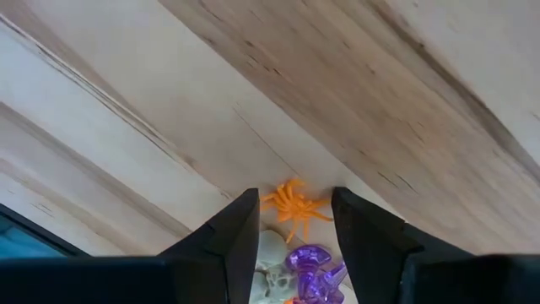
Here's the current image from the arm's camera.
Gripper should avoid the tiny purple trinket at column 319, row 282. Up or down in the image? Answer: up
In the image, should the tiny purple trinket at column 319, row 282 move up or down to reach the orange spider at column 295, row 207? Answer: up
